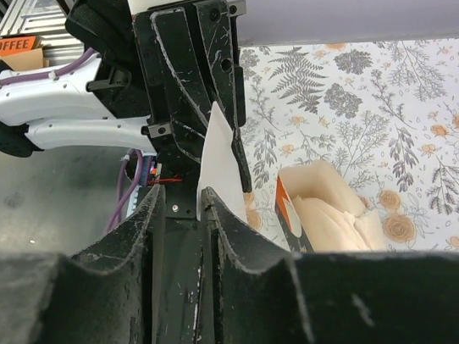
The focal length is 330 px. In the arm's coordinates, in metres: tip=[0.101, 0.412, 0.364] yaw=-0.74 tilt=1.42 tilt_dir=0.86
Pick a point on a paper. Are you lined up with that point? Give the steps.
Paper: at (220, 175)
Going straight down, the gripper lands at: (229, 298)
Offset right in the image ≈ 0.017 m (as if seen from straight overhead; perspective puts the point's pixel left of the landing spot)
Offset up in the image ≈ 0.022 m
Image right, in the arm's axes = (cos(yaw), sin(yaw)) = (cos(-0.74), sin(-0.74)) = (0.738, -0.674)
Image up, in the arm's axes = (-sin(yaw), cos(yaw)) = (0.674, 0.738)
Move = offset right × image right + offset up × image up = 0.017 × (0.738, -0.674) + 0.022 × (0.674, 0.738) = (0.027, 0.005) m
Target = tip + move = (0.101, 0.412) + (0.027, 0.005) = (0.128, 0.417) m
Distance to move = √(0.027² + 0.005²) = 0.027 m
Lined up (within 0.02 m)? 0.027 ≥ 0.02, so no
